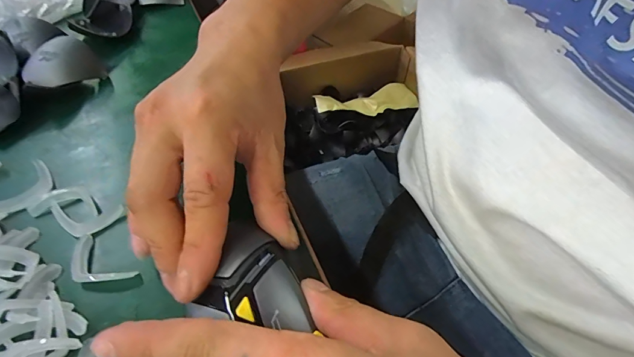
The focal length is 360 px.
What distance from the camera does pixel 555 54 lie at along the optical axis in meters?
0.21

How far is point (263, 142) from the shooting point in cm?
22.0

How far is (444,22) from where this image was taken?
11.57 inches

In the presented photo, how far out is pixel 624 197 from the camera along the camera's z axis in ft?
0.68

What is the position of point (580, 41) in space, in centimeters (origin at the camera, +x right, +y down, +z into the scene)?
(14.6, -7.6, 19.9)

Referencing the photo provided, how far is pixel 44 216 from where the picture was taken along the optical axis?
24.4cm

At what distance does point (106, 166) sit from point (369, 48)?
29.52 inches

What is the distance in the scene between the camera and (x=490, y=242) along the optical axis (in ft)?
0.86

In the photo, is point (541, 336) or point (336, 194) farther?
point (336, 194)

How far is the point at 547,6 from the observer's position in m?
0.21

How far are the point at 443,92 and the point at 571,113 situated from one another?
0.11m

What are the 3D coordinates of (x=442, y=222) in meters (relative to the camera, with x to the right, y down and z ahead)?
(0.100, 0.035, 0.287)

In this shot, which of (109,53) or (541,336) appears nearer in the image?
(541,336)

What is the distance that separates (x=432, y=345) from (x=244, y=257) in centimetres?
9.7

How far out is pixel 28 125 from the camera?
0.29 metres

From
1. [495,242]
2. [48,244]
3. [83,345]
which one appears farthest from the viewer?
[495,242]

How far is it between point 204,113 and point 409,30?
1.37 meters

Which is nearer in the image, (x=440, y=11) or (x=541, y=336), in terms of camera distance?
(x=541, y=336)

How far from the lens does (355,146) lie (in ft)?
2.98

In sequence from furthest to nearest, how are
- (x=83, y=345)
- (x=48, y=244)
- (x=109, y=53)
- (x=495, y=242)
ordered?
1. (x=109, y=53)
2. (x=495, y=242)
3. (x=48, y=244)
4. (x=83, y=345)

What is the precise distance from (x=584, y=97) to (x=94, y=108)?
0.36 metres

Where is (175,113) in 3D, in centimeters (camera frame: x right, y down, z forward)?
(-7.4, -3.4, 18.8)

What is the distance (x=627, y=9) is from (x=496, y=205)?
0.13 meters
